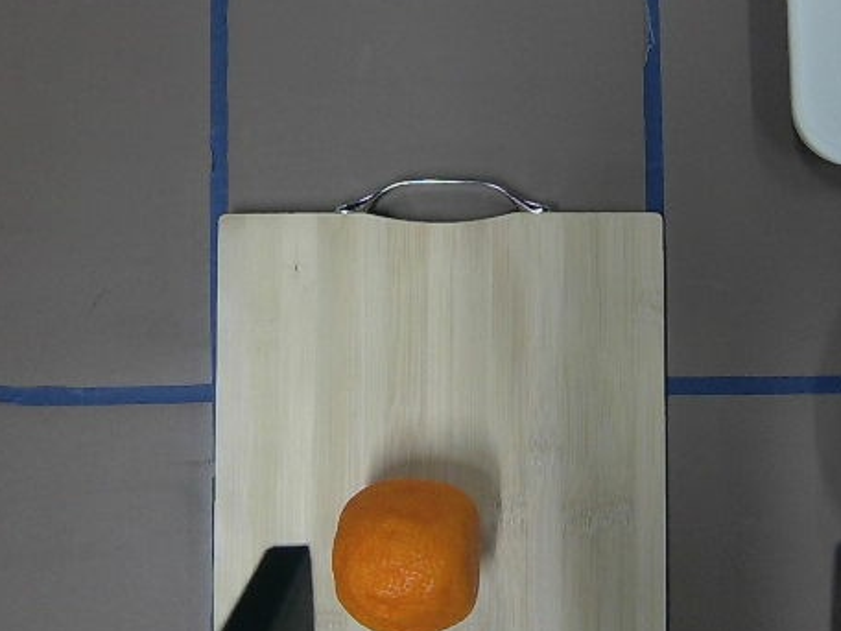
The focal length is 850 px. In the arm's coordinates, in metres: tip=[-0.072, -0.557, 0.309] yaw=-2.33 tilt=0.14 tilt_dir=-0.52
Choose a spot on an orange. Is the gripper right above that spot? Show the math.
Orange: at (406, 554)
Spot straight below the gripper: (542, 386)
Offset right in the image ≈ -0.063 m
Offset up in the image ≈ -0.068 m
Image right, in the arm's axes = (cos(yaw), sin(yaw)) = (cos(-2.33), sin(-2.33)) = (-0.688, -0.725)
Image up, in the arm's axes = (-sin(yaw), cos(yaw)) = (0.725, -0.688)
Move = offset right * image right + offset up * image up = -0.063 * (-0.688, -0.725) + (-0.068) * (0.725, -0.688) = (-0.006, 0.092) m
Target = tip + move = (-0.072, -0.557) + (-0.006, 0.092) = (-0.078, -0.465) m
Length of the move = sqrt((-0.006)^2 + 0.092^2) = 0.092 m
Lined up (within 0.02 m)? 0.092 >= 0.02, so no
